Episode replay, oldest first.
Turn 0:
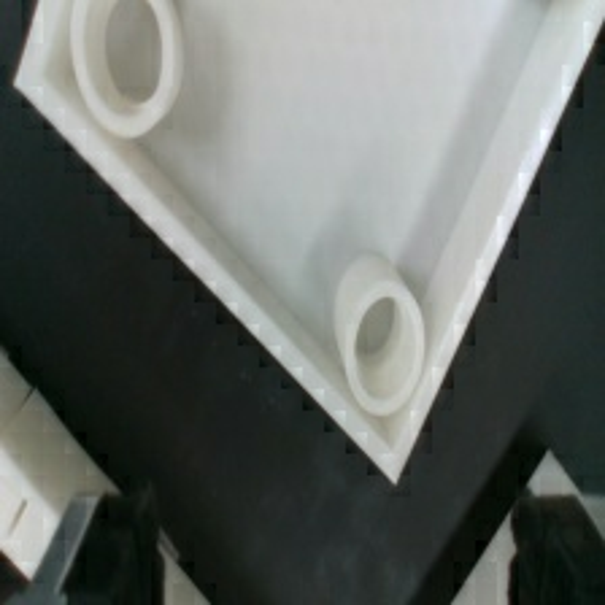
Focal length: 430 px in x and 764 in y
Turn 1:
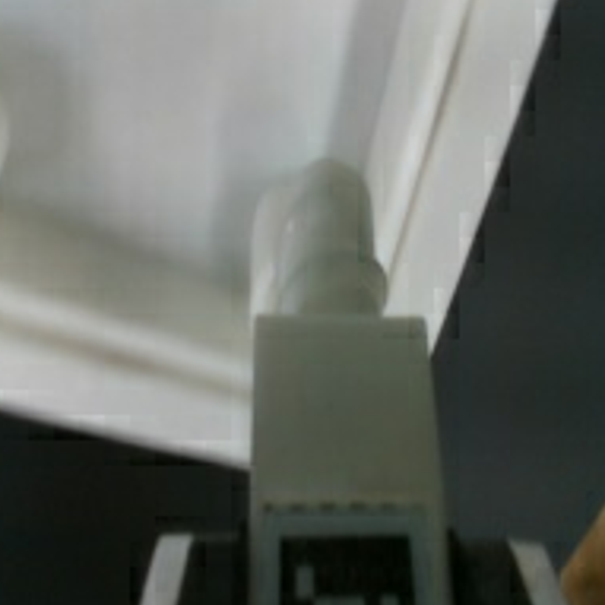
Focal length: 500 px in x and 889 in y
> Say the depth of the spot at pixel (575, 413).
From the lens, the spot at pixel (575, 413) is about 24 cm away.
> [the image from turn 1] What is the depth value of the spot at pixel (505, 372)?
From the look of it, the spot at pixel (505, 372) is 23 cm from the camera.
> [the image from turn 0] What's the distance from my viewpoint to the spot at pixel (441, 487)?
The spot at pixel (441, 487) appears at a camera distance of 22 cm.
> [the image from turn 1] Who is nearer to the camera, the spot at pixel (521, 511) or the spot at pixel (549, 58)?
Looking at the spot at pixel (521, 511) and the spot at pixel (549, 58), what sits nearer the lens is the spot at pixel (549, 58).
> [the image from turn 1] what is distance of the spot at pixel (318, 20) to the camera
The estimated depth of the spot at pixel (318, 20) from the camera is 16 cm.
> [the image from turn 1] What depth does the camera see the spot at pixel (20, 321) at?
Looking through the camera, the spot at pixel (20, 321) is about 17 cm away.
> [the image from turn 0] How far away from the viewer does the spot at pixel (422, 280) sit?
The camera sees the spot at pixel (422, 280) at a depth of 19 cm.
